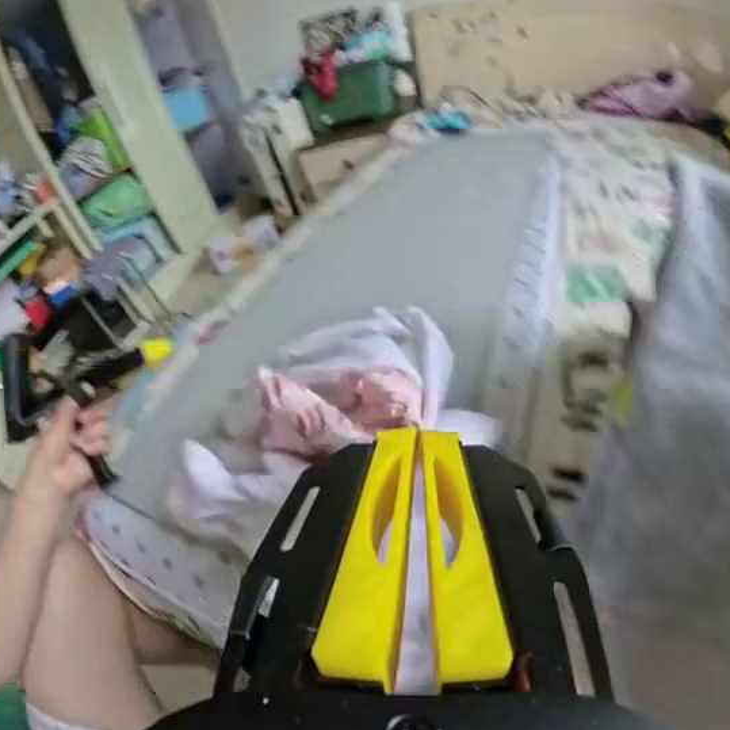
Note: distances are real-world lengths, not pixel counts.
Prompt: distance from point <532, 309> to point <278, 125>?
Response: approximately 270.5 centimeters

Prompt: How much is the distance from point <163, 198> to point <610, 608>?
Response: approximately 372.4 centimeters

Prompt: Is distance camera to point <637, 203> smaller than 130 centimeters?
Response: yes

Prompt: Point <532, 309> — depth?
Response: approximately 65.4 centimeters

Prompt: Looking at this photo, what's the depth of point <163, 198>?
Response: approximately 295.5 centimeters

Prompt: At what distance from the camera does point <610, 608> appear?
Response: approximately 18.1 centimeters

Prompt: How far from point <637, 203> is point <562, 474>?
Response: approximately 93.8 centimeters

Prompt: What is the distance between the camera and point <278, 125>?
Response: approximately 256.0 centimeters

